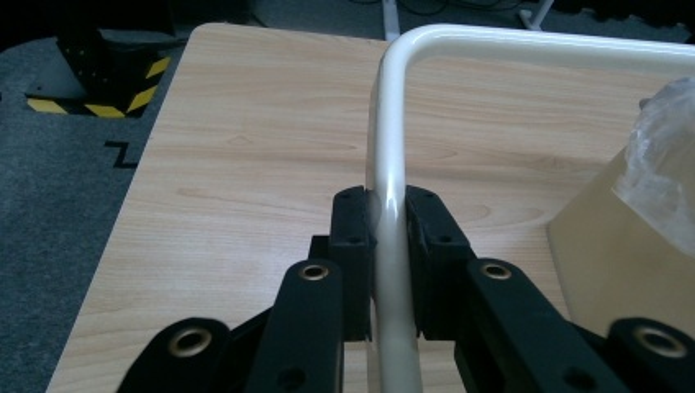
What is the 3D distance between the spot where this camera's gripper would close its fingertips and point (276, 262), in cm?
15.9

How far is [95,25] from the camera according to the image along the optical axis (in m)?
1.087

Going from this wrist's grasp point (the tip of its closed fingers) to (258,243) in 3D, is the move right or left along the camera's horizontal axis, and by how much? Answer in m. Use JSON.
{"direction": "left", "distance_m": 0.076}

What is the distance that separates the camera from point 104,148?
101.8cm

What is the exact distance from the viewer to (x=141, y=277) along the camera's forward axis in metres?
0.237

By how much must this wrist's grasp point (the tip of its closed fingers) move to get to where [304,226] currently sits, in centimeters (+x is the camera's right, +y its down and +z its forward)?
(-4.3, 1.6, 16.0)

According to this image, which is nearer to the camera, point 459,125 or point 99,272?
point 99,272

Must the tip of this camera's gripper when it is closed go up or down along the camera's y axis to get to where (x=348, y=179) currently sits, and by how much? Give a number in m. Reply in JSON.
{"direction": "up", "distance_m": 0.022}

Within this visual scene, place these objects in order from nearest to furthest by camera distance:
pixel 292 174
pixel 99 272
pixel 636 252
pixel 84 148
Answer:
pixel 636 252, pixel 99 272, pixel 292 174, pixel 84 148

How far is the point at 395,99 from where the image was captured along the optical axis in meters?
0.144

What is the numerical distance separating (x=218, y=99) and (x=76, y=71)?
110.8 cm

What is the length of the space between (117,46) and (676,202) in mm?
1501

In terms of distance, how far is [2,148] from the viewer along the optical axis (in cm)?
97.0

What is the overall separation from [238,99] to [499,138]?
26.1 centimetres

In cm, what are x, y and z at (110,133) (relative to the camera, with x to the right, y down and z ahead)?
(-70.7, -18.9, 105.1)

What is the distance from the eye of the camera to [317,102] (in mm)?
352

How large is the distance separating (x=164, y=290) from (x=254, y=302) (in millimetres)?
60

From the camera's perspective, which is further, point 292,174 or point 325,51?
point 325,51

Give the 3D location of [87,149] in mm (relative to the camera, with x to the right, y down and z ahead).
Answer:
(-745, -134, 1008)

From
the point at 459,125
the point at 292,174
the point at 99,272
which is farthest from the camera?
the point at 459,125

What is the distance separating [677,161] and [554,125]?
233 mm

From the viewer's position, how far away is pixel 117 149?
102.2cm

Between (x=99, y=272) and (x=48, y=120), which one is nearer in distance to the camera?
(x=99, y=272)

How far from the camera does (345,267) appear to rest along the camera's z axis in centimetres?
7.8

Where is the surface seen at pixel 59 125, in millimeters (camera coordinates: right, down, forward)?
(-850, -211, 1039)

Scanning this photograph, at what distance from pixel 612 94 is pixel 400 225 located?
47.1 centimetres

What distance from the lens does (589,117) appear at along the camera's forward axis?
39.8 cm
